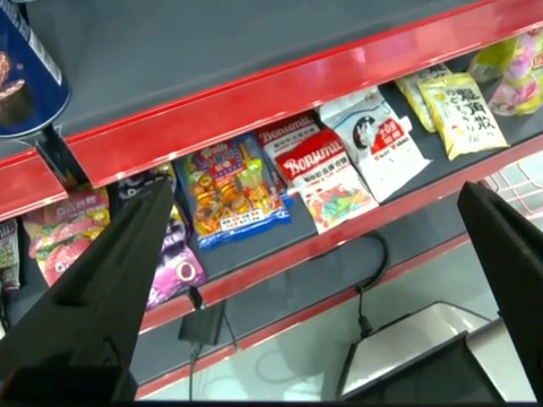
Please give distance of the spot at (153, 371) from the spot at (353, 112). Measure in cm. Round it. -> 78 cm
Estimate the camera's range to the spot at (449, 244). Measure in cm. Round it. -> 110 cm
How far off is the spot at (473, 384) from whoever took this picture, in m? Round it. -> 0.24 m
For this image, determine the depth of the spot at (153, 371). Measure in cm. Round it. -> 93 cm
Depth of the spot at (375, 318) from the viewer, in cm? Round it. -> 107 cm
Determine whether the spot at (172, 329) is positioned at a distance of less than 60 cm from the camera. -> No
